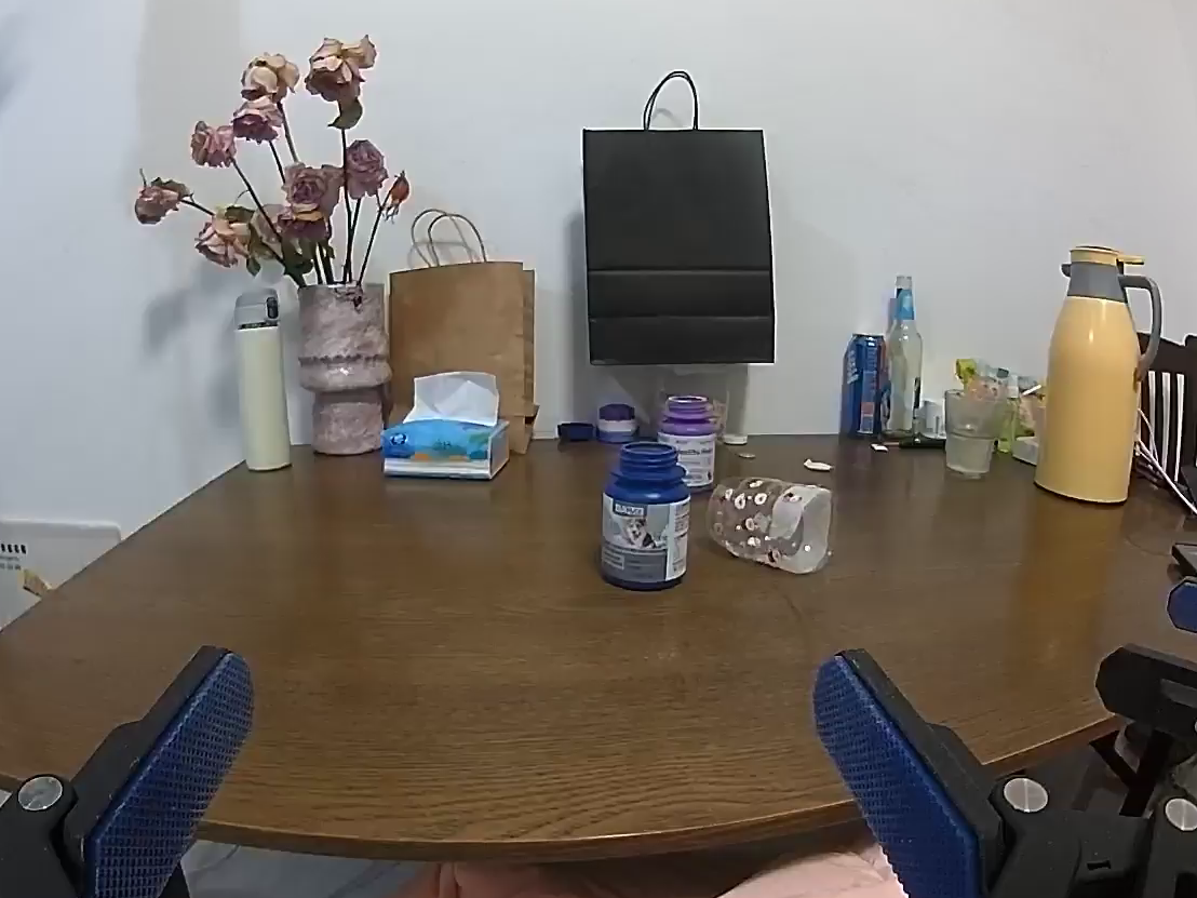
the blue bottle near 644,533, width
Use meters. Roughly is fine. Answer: ~0.06 m
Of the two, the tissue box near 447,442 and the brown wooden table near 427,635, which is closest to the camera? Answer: the brown wooden table
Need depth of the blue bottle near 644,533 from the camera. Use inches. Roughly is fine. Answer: ~18 in
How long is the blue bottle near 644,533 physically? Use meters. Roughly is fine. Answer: ~0.11 m
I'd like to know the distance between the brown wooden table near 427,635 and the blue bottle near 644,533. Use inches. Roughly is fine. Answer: ~6 in
